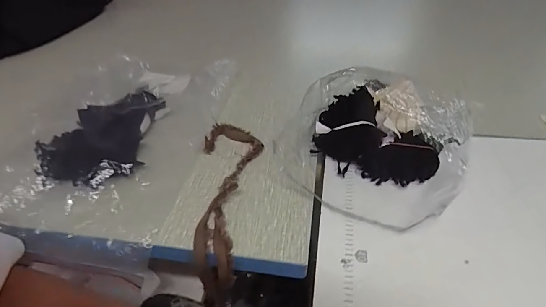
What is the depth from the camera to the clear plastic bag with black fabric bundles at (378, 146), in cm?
34.5
